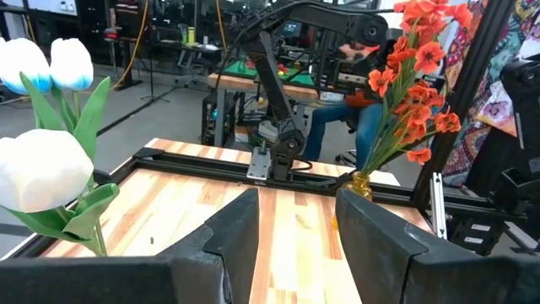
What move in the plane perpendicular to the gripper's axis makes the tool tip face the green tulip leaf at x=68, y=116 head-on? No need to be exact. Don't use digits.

Left: twenty centimetres / up: zero centimetres

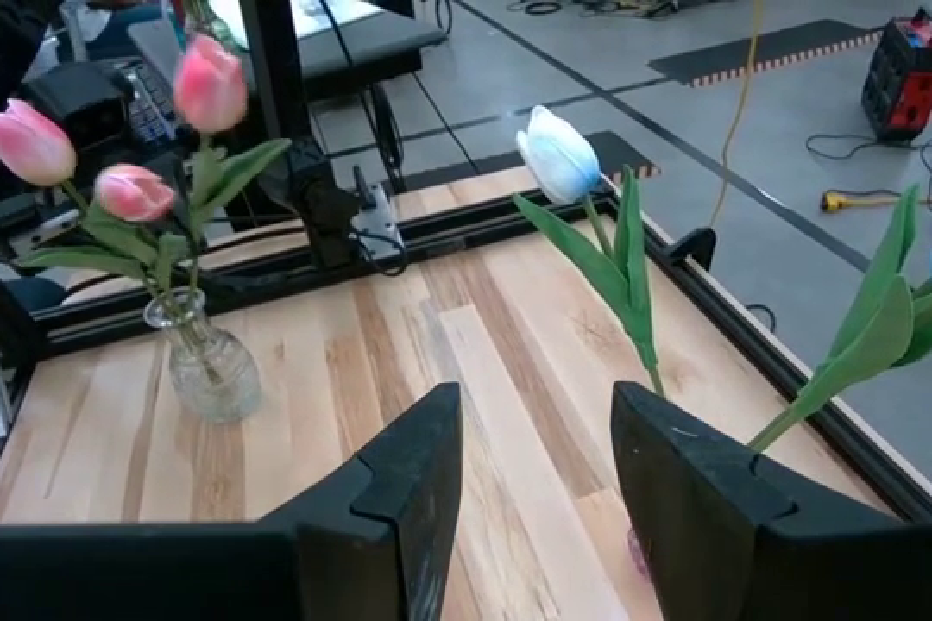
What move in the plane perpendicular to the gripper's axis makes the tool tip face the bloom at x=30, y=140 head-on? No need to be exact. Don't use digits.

Left: twenty-seven centimetres / up: four centimetres

